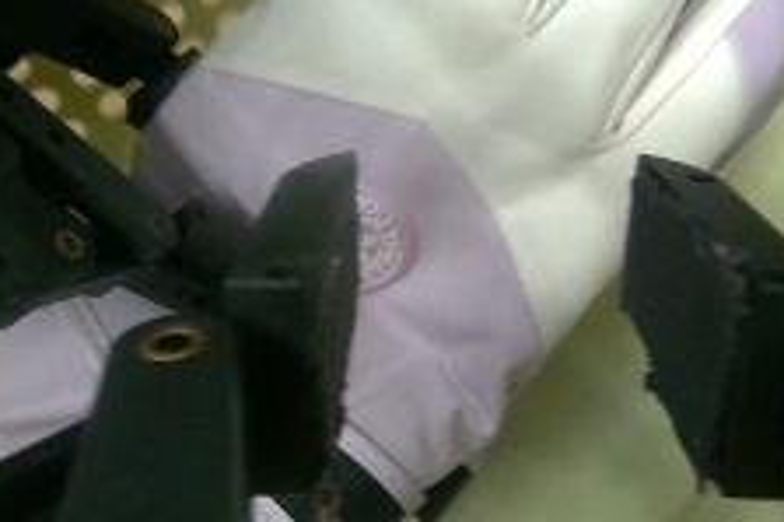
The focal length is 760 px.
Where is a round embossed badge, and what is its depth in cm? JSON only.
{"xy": [386, 232], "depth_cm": 15.0}
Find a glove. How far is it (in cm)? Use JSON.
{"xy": [477, 40], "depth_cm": 13.3}
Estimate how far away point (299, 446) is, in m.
0.08
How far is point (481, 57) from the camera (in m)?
0.14
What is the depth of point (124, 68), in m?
0.18
